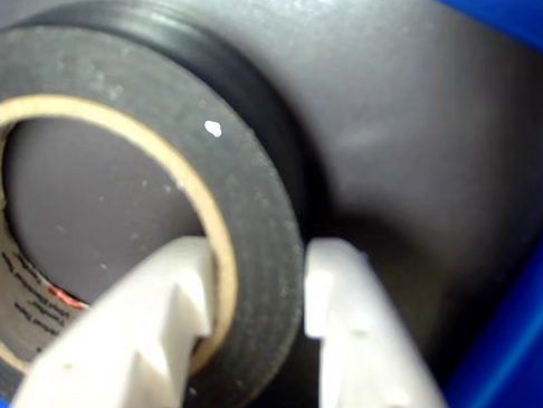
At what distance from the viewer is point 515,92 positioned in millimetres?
108

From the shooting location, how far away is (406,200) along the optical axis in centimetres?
12.5

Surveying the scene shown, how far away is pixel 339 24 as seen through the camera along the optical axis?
0.104 meters

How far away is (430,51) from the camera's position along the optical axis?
0.105 metres

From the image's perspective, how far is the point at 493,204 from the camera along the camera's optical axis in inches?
4.83

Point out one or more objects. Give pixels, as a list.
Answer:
- black tape roll (246, 184)

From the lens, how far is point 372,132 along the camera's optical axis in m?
0.116

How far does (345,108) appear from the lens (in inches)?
4.49

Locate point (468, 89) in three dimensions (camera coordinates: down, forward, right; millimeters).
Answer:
(-45, 109, 78)

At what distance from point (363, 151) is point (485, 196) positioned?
0.055 metres

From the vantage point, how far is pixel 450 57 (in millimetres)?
106

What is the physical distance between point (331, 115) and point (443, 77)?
4.5cm

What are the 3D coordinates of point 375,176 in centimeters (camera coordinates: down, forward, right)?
(-1.2, 12.2, 4.6)

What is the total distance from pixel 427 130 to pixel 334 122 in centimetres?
3.8
